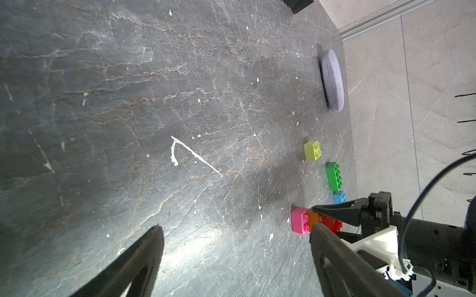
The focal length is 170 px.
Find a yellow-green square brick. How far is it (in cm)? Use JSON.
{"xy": [313, 153], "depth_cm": 33.4}
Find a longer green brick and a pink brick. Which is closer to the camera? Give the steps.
Longer green brick: at (333, 170), depth: about 42.4 cm
Pink brick: at (300, 219), depth: about 27.7 cm
Depths: 27.7 < 42.4
Closer to the camera: pink brick
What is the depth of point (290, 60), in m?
0.329
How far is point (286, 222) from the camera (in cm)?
27.6
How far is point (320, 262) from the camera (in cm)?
8.4
